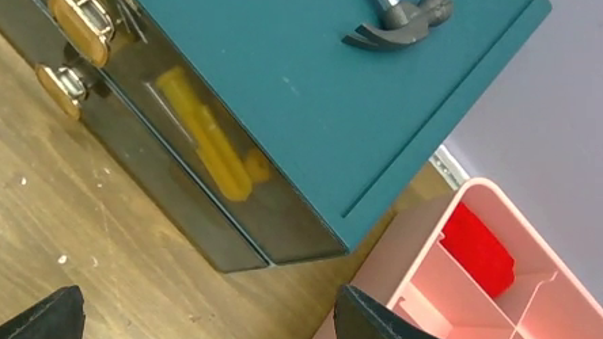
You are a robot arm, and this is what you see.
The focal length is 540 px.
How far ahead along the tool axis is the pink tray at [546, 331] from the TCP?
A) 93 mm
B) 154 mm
B
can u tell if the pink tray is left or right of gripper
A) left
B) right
B
